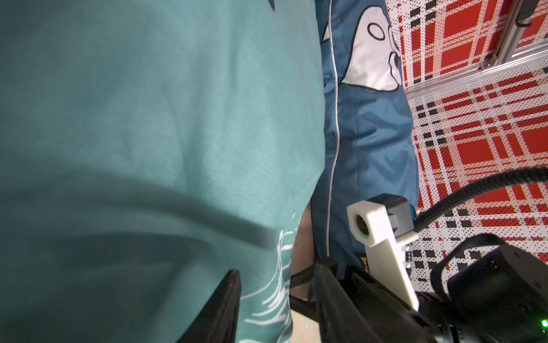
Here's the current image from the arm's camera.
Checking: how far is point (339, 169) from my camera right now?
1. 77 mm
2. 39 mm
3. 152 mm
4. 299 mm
4. 299 mm

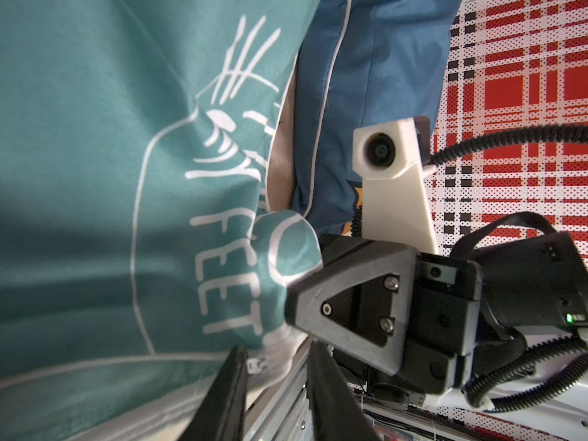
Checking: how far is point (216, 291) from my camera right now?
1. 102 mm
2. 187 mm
1. 102 mm

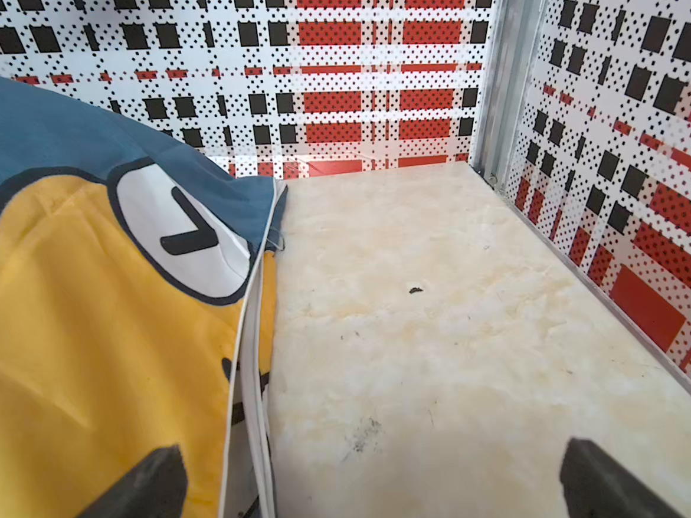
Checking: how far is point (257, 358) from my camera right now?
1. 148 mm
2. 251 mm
2. 251 mm

